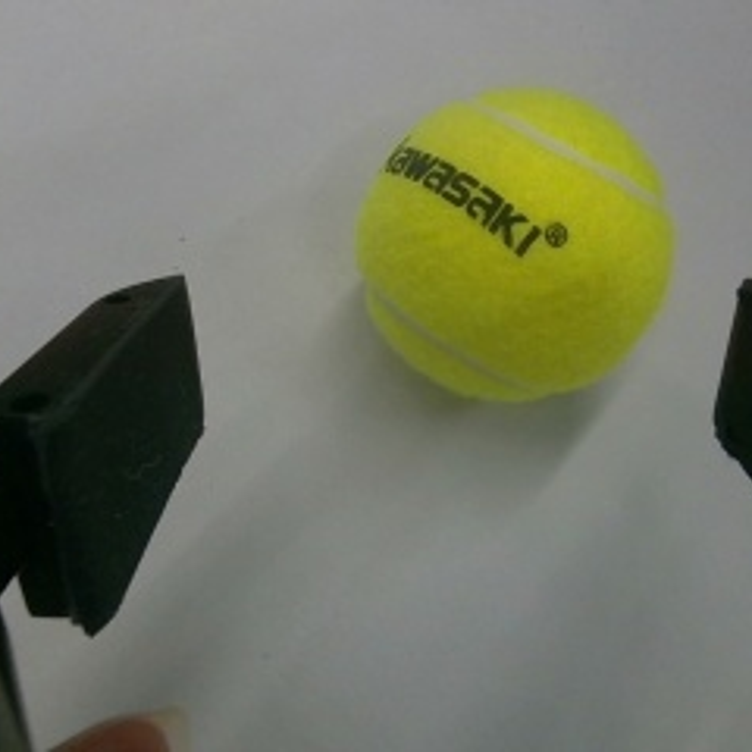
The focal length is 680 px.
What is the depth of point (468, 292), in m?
0.12
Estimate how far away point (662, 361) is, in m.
0.19
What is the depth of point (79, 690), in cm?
12.8
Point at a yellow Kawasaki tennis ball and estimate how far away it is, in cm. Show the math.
Pixel: (515, 230)
Edges: (367, 281), (662, 207)
Span in pixels = √((662 − 367)² + (281 − 207)²) = 304 px
Actual span ≈ 5.9 cm
Depth = focal length × actual span ÷ span in pixels = 680 × 5.9 ÷ 304 = 13.2 cm
